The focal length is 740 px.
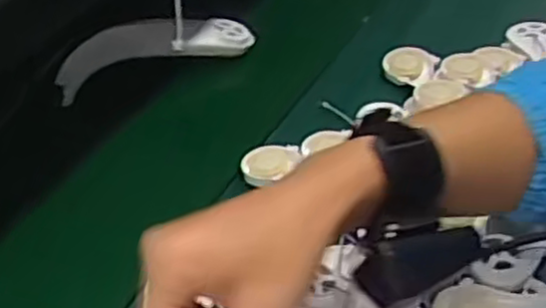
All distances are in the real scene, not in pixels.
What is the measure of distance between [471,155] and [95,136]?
430 millimetres

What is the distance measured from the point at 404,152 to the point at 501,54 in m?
0.35

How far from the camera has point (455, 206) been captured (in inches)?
16.03

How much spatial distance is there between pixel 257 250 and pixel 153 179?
420mm

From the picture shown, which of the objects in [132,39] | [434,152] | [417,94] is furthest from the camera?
[132,39]

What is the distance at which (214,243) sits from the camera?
1.113 feet

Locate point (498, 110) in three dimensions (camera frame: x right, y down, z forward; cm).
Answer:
(12.2, -2.4, 40.4)

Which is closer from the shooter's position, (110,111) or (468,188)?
(468,188)

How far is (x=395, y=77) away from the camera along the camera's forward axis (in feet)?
2.27

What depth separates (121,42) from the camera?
0.72 metres

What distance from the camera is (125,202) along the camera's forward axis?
728mm

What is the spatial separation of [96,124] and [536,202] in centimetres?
44.4

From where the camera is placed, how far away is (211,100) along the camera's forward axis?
0.75 m

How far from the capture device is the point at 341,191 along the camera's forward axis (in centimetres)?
36.2

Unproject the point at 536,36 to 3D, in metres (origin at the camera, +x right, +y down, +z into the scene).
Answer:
(0.250, -0.112, 0.709)

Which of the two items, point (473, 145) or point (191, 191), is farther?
point (191, 191)

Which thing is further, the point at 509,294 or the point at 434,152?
the point at 509,294

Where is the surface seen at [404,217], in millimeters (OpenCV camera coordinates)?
(68, 33, 385)

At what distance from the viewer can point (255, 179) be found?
0.59 metres

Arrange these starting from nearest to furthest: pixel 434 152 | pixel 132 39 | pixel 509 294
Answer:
pixel 434 152
pixel 509 294
pixel 132 39

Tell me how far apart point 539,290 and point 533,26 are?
31.6cm

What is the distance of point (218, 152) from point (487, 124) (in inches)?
15.95

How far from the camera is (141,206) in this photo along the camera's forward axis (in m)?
0.74
